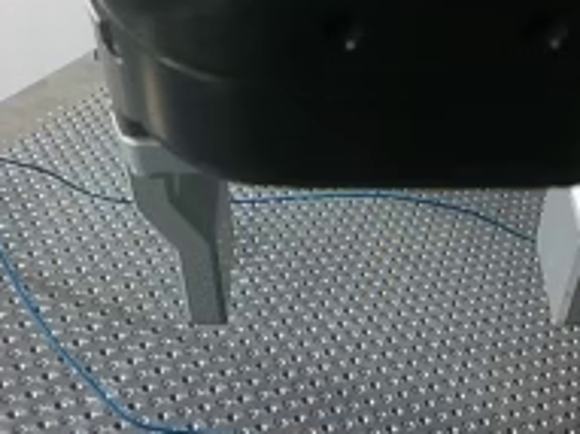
What is the depth value of pixel (198, 426)? A rough figure will do.
=> Roughly 58 cm
Please report the distance between the lens and pixel (126, 283). A rough figure will do.
=> Roughly 70 cm
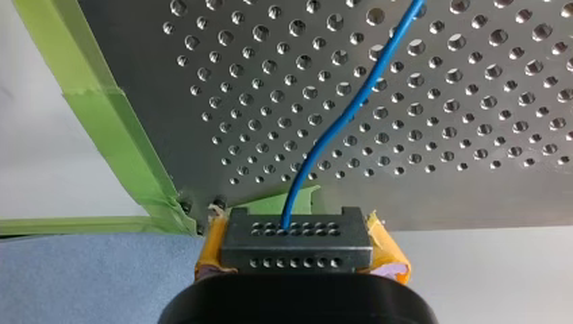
What is the depth value of pixel (241, 213)? A rough figure will do.
=> Roughly 12 cm
Please report the distance between the lens and pixel (452, 146). A rough figure will do.
=> Roughly 26 cm
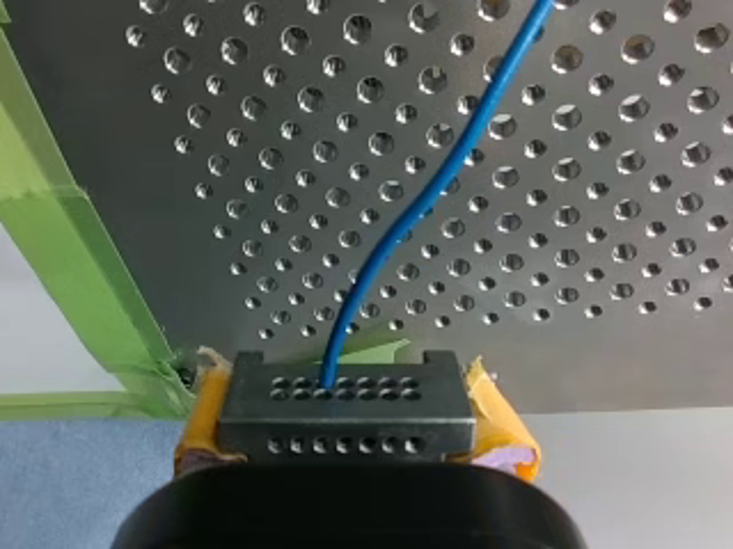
What is the depth value of pixel (152, 360)? A rough figure will do.
=> Roughly 34 cm
Please report the distance between the lens and pixel (227, 298). A rough figure will do.
=> Roughly 30 cm
